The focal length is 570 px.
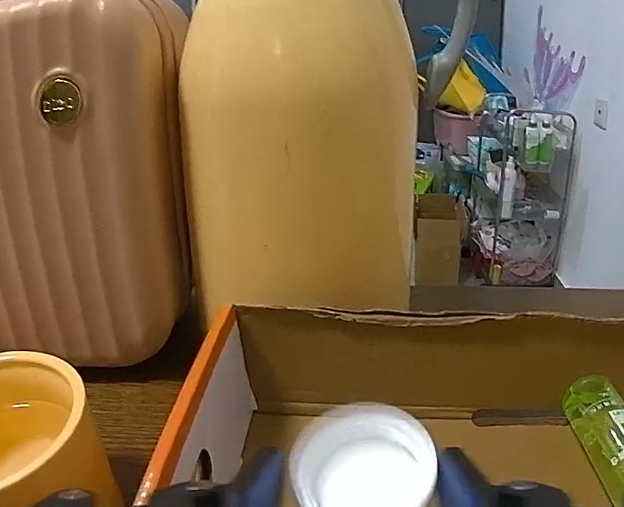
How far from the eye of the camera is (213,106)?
28.5 cm

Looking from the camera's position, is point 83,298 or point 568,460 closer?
point 568,460

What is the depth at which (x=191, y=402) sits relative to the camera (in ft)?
0.71

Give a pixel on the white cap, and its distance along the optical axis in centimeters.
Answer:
[364, 472], 14.2 centimeters

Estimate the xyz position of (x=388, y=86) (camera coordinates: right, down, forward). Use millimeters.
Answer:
(39, -89, 295)

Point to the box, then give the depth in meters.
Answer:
(510,337), 0.281 meters

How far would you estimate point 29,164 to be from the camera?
0.28 meters

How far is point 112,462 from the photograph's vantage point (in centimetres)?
27.9

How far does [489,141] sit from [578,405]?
187.9 cm

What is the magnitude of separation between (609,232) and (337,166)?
1492 millimetres

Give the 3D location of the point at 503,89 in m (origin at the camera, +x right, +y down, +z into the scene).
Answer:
(0.730, -0.656, 2.097)

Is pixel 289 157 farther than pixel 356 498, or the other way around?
pixel 289 157

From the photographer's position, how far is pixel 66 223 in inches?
11.65

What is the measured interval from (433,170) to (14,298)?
241.9 centimetres

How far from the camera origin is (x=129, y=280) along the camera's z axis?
1.022ft

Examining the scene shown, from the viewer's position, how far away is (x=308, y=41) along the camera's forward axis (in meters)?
0.27

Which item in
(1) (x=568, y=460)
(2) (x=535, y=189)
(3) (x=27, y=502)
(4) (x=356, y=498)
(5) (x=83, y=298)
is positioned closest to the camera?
(4) (x=356, y=498)

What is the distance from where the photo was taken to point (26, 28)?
0.830 ft

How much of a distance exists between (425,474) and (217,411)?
134mm
